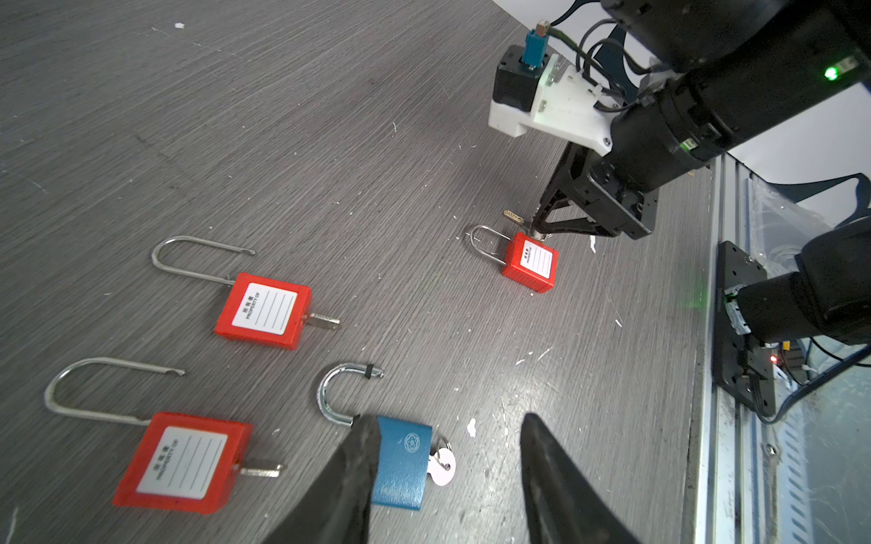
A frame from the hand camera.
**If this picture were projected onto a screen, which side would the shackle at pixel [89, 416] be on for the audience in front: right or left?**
Left.

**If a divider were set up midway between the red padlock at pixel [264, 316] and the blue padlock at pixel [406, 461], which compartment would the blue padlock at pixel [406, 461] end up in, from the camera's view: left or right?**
Right.

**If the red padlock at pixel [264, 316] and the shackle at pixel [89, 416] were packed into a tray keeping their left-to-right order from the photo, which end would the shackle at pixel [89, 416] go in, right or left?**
Left.

